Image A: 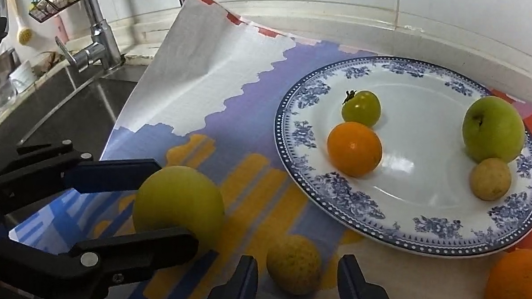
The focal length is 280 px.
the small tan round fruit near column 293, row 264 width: 2.4 cm
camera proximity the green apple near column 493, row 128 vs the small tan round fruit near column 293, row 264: the small tan round fruit
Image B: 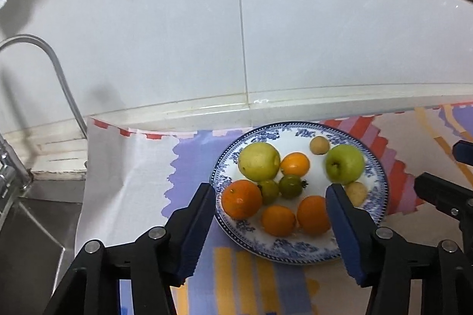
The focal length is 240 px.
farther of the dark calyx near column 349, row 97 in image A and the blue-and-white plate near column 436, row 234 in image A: the dark calyx
